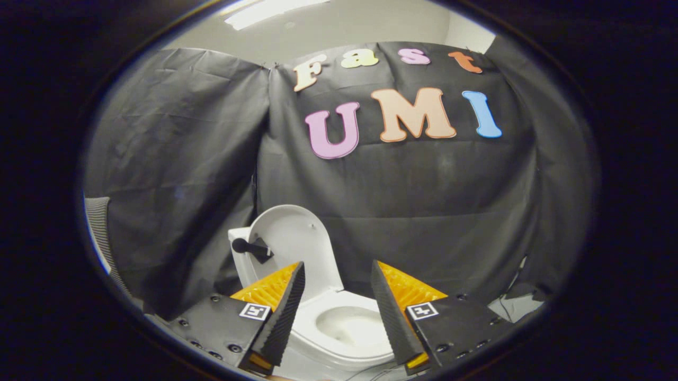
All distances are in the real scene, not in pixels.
distance the point at (288, 97) to the point at (424, 206): 103.6 centimeters.
camera range to the point at (303, 151): 83.2 centimeters.
the point at (432, 269) depth from viewpoint: 63.5 centimeters.
the point at (424, 206) depth value: 65.1 centimeters.
the point at (288, 97) depth estimate: 86.9 centimeters.
the point at (291, 87) depth value: 86.0 centimeters.
the point at (436, 160) depth value: 61.5 centimeters.
distance camera to the point at (219, 147): 65.9 centimeters.
